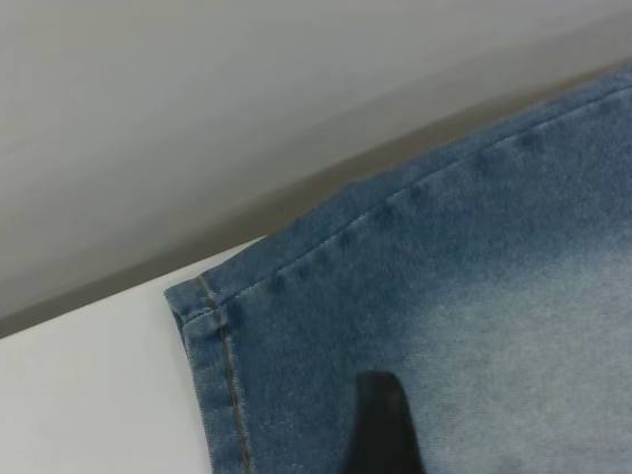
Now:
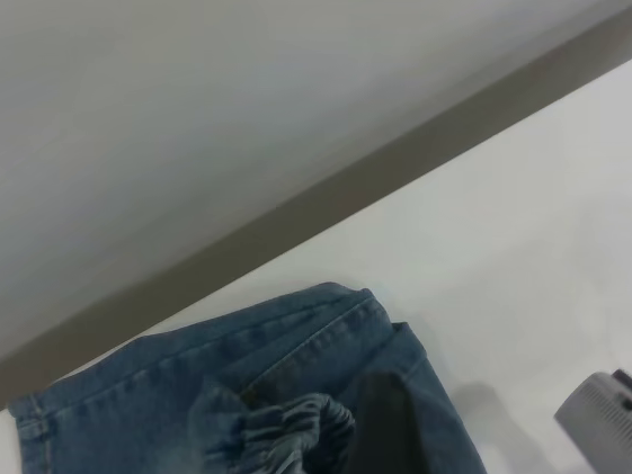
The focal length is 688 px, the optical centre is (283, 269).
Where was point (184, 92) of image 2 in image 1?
out of view
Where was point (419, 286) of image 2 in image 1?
out of view
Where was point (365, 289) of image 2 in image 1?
out of view
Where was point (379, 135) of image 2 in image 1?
out of view
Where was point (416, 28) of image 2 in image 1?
out of view
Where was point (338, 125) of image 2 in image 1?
out of view
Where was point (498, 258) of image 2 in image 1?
out of view
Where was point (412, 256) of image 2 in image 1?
out of view
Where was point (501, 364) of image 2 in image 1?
out of view
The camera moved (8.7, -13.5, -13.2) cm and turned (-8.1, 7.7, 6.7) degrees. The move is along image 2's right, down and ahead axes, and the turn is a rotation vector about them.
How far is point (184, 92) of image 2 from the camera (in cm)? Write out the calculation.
Same point in image 1: out of view, so can't triangulate
Depth by eye ~ 41.0 cm
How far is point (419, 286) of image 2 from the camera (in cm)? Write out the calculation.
Same point in image 1: out of view, so can't triangulate
Depth by eye ~ 46.1 cm
